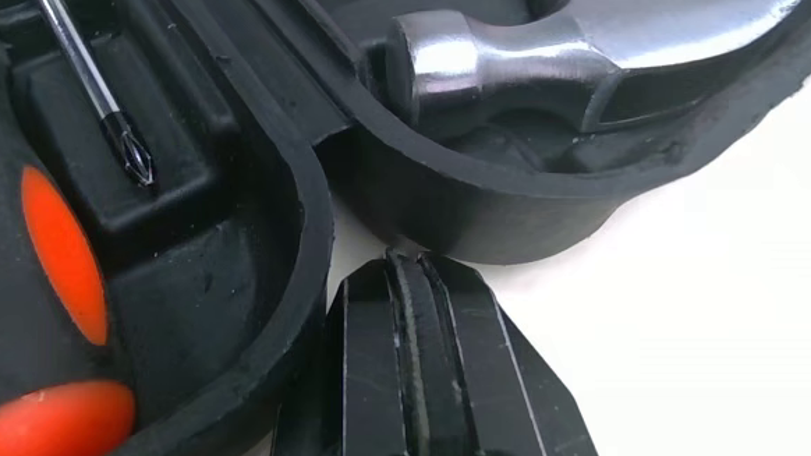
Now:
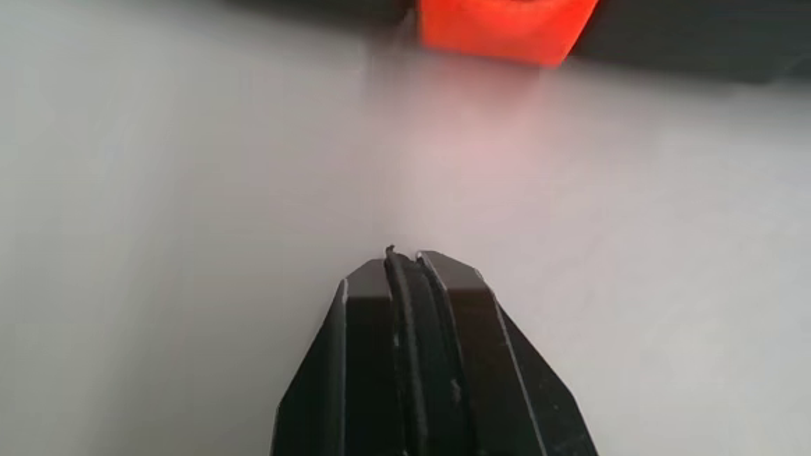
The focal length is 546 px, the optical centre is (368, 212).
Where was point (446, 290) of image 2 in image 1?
on the gripper
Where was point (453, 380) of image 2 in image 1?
on the gripper
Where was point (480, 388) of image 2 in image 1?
on the gripper
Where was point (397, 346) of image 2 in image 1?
on the gripper
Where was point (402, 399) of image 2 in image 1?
on the gripper
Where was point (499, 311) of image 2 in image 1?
on the gripper
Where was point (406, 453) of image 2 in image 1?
on the gripper
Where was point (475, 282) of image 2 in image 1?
on the gripper
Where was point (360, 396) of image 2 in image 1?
on the gripper
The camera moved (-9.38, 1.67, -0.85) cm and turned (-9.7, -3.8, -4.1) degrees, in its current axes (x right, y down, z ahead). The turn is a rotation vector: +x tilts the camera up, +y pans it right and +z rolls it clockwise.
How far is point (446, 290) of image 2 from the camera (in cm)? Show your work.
Match in image 1: it moves with the camera, so can't triangulate
Depth by eye ≈ 7.0 cm
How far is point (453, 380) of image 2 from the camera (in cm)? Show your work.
Match in image 1: it moves with the camera, so can't triangulate
Depth by eye ≈ 6.2 cm
